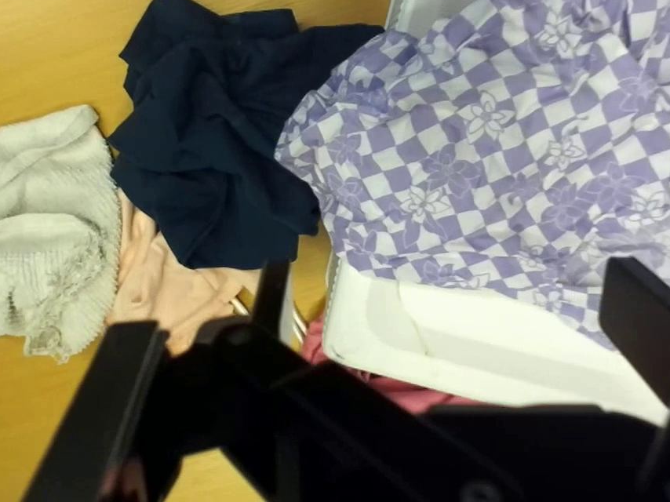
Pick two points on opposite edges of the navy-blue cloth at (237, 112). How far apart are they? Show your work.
True size ≈ 22.6 cm
Edge pixels: (209, 266), (257, 12)
Size in the image = √((257 − 209)² + (266 − 12)²) = 258 px
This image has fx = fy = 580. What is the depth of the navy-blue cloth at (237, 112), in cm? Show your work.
Distance = focal length × true size / size in the image = 580 × 22.6 / 258 = 50.8 cm
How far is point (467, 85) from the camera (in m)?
0.317
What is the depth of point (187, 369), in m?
0.110
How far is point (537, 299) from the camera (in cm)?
38.5
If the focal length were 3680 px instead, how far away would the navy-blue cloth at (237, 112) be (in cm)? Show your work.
Distance = focal length × true size / size in the image = 3680 × 22.6 / 258 = 322.4 cm
